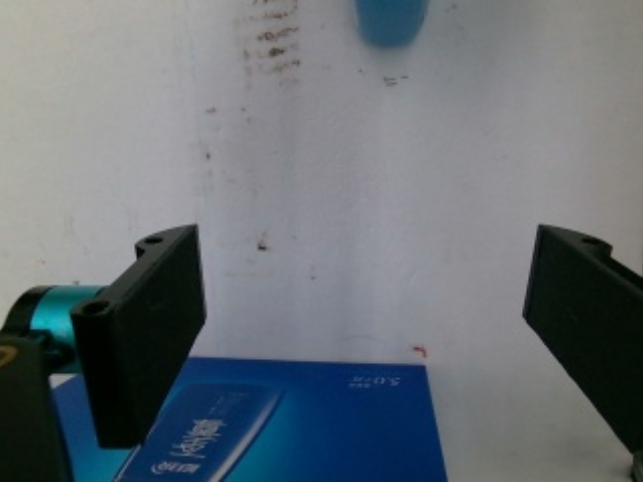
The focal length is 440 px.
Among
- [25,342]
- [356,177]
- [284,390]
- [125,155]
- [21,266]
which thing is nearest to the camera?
[25,342]

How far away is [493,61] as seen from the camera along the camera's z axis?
0.28 m

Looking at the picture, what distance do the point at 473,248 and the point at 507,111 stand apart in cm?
9.3

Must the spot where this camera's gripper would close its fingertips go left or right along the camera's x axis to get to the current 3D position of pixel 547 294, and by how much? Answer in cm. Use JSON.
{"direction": "right", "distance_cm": 4.1}

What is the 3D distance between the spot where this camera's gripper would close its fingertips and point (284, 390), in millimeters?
190

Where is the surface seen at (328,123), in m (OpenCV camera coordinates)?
(0.005, -0.081, 0.300)

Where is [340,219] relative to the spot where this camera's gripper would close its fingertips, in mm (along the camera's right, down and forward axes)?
(2, -21, 194)

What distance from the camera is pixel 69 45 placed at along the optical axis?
1.045 feet

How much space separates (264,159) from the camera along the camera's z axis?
30.9cm

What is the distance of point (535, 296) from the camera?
0.11 m

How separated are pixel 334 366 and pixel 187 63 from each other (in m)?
0.24

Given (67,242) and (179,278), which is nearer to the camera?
(179,278)

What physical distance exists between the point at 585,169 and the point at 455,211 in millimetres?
87

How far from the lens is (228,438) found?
224mm

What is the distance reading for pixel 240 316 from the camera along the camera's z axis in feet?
1.07

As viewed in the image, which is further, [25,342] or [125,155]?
[125,155]

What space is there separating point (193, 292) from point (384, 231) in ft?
0.71

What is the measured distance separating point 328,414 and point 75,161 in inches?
10.29

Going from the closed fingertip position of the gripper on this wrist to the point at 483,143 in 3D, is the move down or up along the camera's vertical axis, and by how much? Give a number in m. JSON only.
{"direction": "up", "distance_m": 0.071}

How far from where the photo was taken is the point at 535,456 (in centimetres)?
30.7

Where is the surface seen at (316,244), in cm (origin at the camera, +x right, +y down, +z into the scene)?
(-0.3, 0.2, 31.1)

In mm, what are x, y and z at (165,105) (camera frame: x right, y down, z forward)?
(-112, -98, 314)

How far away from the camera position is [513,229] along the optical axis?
0.957ft

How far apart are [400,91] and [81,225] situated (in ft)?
0.85

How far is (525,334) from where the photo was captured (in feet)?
0.98

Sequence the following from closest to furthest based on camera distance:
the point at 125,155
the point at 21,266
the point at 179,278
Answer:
the point at 179,278
the point at 125,155
the point at 21,266

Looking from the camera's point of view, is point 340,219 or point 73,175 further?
point 73,175
